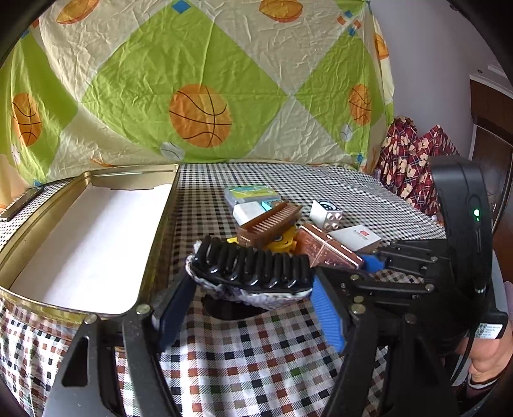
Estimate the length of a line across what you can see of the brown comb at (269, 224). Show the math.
Physical span ≈ 2.6 cm
Edges: (263, 213), (276, 236)
Span in pixels = √((276 − 263)² + (236 − 213)²) = 26 px
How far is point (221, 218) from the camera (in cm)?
26.9
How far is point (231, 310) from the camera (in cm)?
11.6
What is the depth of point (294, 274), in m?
0.104
